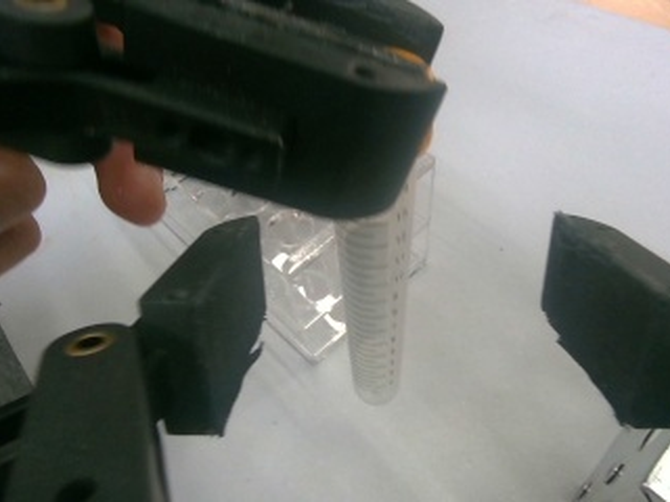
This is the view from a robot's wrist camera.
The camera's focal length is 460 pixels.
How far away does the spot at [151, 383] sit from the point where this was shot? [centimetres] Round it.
8 centimetres
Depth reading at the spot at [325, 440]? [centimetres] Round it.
19 centimetres
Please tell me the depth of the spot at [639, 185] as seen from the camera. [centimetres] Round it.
25 centimetres
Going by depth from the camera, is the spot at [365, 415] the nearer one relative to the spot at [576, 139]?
yes
